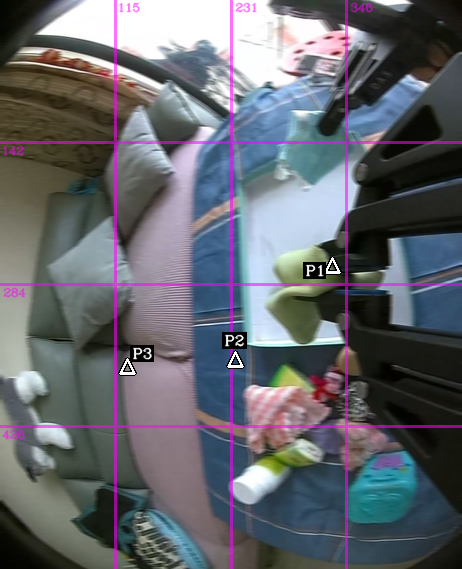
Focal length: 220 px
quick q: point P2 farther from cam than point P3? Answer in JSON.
{"result": false}
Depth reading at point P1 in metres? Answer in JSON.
{"result_m": 0.086}
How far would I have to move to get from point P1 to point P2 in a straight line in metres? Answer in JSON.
{"result_m": 0.315}
